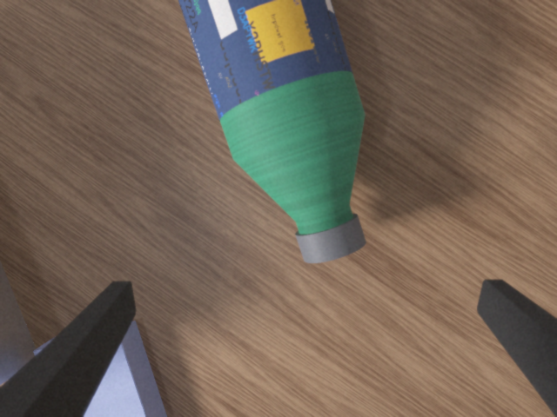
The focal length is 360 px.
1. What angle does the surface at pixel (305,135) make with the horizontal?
Approximately 28 degrees.
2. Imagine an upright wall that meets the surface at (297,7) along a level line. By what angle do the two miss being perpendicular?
Approximately 33 degrees.
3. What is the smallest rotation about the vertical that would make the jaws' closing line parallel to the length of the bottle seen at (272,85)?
Approximately 71 degrees.
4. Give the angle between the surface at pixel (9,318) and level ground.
Approximately 90 degrees.
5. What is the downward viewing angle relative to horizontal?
Approximately 77 degrees.
